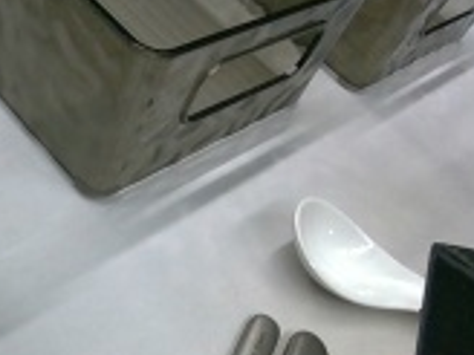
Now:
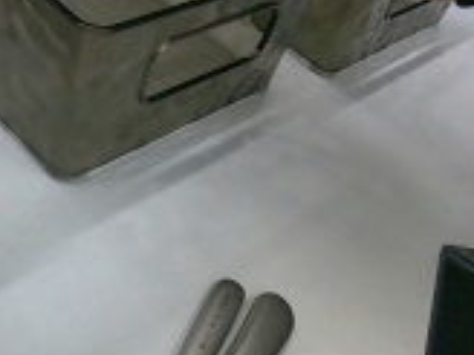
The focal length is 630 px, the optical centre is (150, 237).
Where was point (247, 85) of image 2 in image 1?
[280, 100]
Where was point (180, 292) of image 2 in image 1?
[214, 328]
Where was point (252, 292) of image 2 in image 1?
[287, 330]
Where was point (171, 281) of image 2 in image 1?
[205, 314]
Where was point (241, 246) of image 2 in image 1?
[273, 277]
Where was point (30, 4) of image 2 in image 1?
[77, 16]
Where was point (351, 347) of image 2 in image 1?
out of view
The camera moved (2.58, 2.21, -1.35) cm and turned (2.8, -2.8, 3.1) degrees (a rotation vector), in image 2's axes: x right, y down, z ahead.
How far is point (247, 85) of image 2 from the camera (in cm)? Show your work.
Same point in image 1: (280, 100)
Lens distortion: small
With the camera's turn undone = (280, 100) rotated by (-2.8, 2.8, -3.1) degrees = (304, 123)
Shift in x = 304 - 247 = 57 px
Pixels from centre = 304 - 150 = 154 px
Depth = (focal length * move right - pixels from centre * move ahead) / shift = (630 * 2.58 - 154 * (-1.35)) / 57 = (1625.4 - (-207.9)) / 57 = 1833.3 / 57 = 32.2 cm
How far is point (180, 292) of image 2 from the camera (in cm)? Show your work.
Same point in image 1: (214, 328)
Lens distortion: small
With the camera's turn undone = (214, 328) rotated by (-2.8, 2.8, -3.1) degrees = (252, 356)
Shift in x = 252 - 180 = 72 px
Pixels from centre = 252 - 150 = 102 px
Depth = (focal length * move right - pixels from centre * move ahead) / shift = (630 * 2.58 - 102 * (-1.35)) / 72 = (1625.4 - (-137.7)) / 72 = 1763.1 / 72 = 24.5 cm
